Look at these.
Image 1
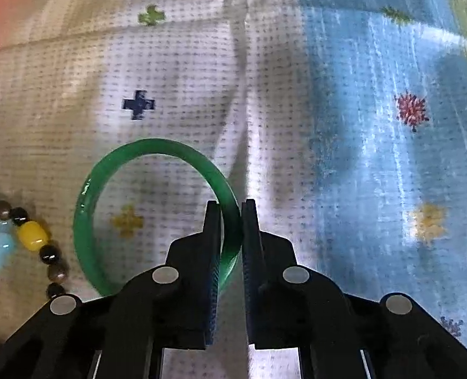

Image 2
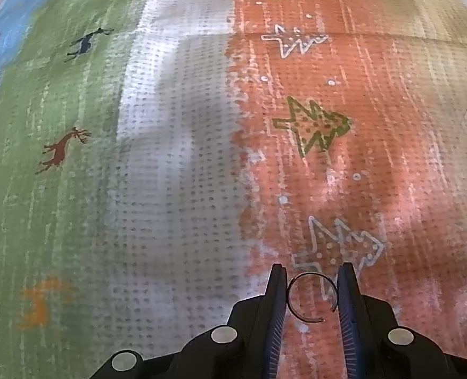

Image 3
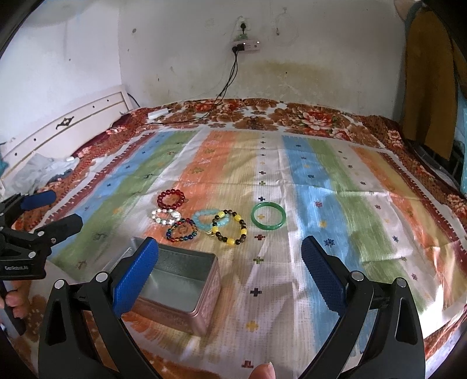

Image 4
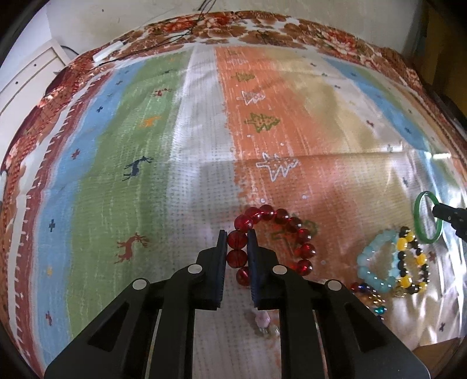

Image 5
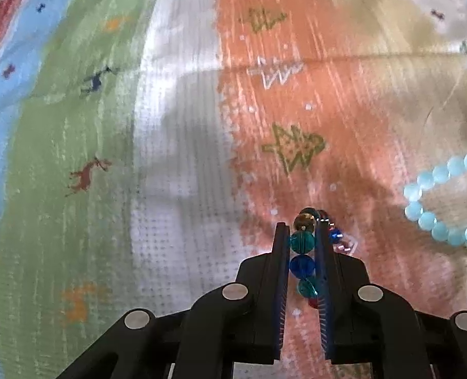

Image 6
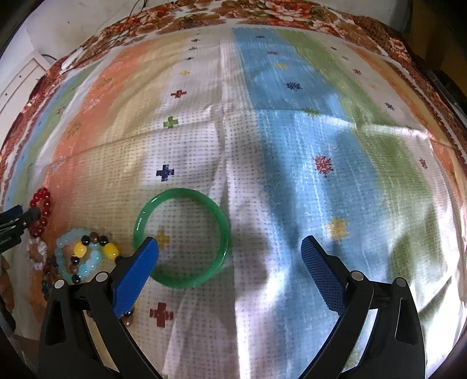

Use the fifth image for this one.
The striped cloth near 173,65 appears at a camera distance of 9.2in.
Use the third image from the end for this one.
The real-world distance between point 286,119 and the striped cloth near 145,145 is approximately 6.9in.
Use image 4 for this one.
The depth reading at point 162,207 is 5.7in.
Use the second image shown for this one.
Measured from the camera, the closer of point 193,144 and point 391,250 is point 391,250.
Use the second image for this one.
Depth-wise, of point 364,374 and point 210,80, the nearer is point 364,374.
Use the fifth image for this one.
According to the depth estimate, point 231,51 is 9.3in from the camera.
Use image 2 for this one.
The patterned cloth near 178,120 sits 6.7in from the camera.
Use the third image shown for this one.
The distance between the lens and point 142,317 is 7.4in.
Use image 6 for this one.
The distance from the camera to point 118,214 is 5.2in.
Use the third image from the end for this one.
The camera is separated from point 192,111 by 8.4in.
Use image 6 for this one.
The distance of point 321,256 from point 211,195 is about 3.5in.
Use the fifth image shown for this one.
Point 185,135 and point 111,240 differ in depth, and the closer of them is point 111,240.
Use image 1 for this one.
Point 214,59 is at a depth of 6.1in.
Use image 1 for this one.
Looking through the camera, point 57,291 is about 5.1in away.
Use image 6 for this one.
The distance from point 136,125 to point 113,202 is 3.7in.
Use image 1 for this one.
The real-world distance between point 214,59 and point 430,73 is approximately 4.8in.
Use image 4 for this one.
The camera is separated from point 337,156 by 7.1in.
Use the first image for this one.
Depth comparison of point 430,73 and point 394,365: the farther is point 430,73.
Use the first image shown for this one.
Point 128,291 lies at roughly 3.0in from the camera.
